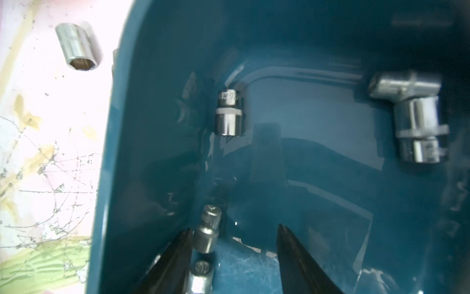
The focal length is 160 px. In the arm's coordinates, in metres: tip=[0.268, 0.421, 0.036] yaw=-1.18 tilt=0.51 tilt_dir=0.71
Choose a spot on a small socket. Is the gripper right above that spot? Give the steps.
Small socket: pixel (208, 233)
Going straight down, the gripper lands at: (238, 224)
Error right in the picture ≈ -0.018 m
Error up in the picture ≈ -0.001 m
Picture right, in the arm's axes = (cos(yaw), sin(yaw)) = (cos(-1.18), sin(-1.18)) = (0.381, -0.925)
Picture up, in the arm's axes = (-sin(yaw), cos(yaw)) = (0.925, 0.381)
Move = error right × picture right + error up × picture up = -0.018 × (0.381, -0.925) + (-0.001) × (0.925, 0.381) = (-0.008, 0.016) m
Target = tip + move = (0.268, 0.421) + (-0.008, 0.016) = (0.260, 0.437) m
Length of the move = √((-0.008)² + 0.016²) = 0.018 m
Lined up (within 0.02 m)? 0.018 < 0.02, so yes
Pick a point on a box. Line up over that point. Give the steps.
Box: pixel (152, 127)
Going straight down, the gripper lands at: (238, 224)
Error right in the picture ≈ -0.030 m
Error up in the picture ≈ 0.057 m
Picture right, in the arm's axes = (cos(yaw), sin(yaw)) = (cos(-1.18), sin(-1.18)) = (0.381, -0.925)
Picture up, in the arm's axes = (-sin(yaw), cos(yaw)) = (0.925, 0.381)
Move = error right × picture right + error up × picture up = -0.030 × (0.381, -0.925) + 0.057 × (0.925, 0.381) = (0.041, 0.049) m
Target = tip + move = (0.268, 0.421) + (0.041, 0.049) = (0.309, 0.470) m
Length of the move = √(0.041² + 0.049²) = 0.064 m
Already lined up (within 0.02 m)? 0.064 ≥ 0.02, so no
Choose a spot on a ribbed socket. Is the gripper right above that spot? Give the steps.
Ribbed socket: pixel (229, 113)
Going straight down, the gripper lands at: (238, 224)
Error right in the picture ≈ -0.004 m
Error up in the picture ≈ 0.067 m
Picture right, in the arm's axes = (cos(yaw), sin(yaw)) = (cos(-1.18), sin(-1.18)) = (0.381, -0.925)
Picture up, in the arm's axes = (-sin(yaw), cos(yaw)) = (0.925, 0.381)
Move = error right × picture right + error up × picture up = -0.004 × (0.381, -0.925) + 0.067 × (0.925, 0.381) = (0.060, 0.029) m
Target = tip + move = (0.268, 0.421) + (0.060, 0.029) = (0.328, 0.450) m
Length of the move = √(0.060² + 0.029²) = 0.067 m
Lined up (within 0.02 m)? 0.067 ≥ 0.02, so no
